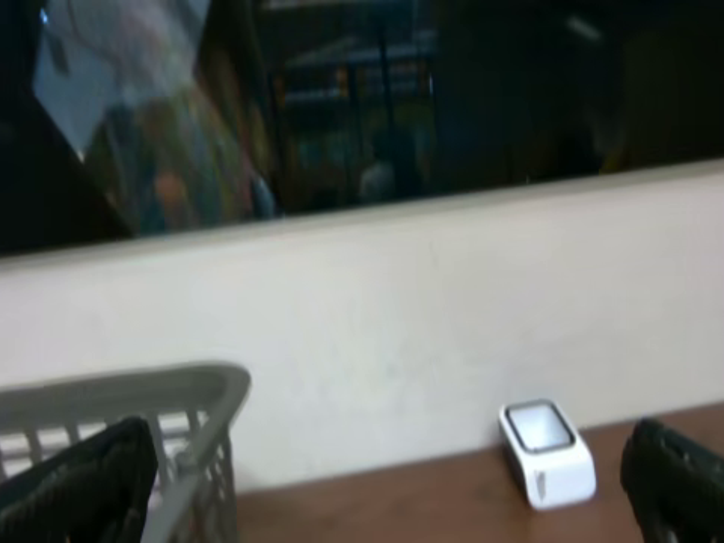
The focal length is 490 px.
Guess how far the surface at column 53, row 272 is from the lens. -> Approximately 65.9 cm
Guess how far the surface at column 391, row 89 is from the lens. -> Approximately 67.4 cm
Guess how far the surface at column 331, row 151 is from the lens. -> Approximately 68.5 cm
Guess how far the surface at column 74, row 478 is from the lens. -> Approximately 7.7 cm
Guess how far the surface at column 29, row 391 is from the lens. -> Approximately 43.8 cm
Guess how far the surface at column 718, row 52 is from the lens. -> Approximately 68.2 cm
